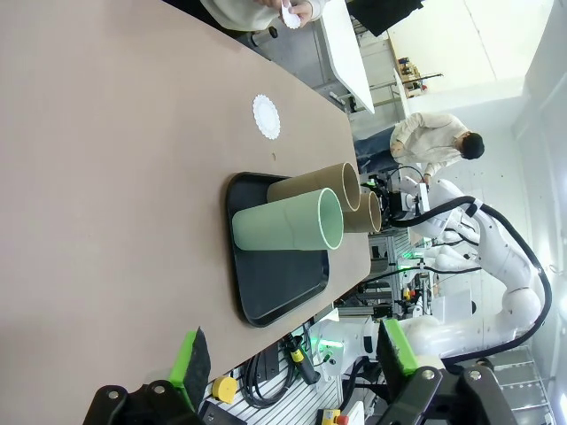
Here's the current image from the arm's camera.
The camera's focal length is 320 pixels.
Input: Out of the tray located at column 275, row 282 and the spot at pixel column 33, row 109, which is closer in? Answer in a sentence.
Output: The spot at pixel column 33, row 109 is in front.
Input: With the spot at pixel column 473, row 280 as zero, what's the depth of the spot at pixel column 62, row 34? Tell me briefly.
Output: -437 cm.
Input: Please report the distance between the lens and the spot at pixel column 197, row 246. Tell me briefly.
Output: Looks like 44 cm.
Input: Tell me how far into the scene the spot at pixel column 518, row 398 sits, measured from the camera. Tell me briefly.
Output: About 270 cm.
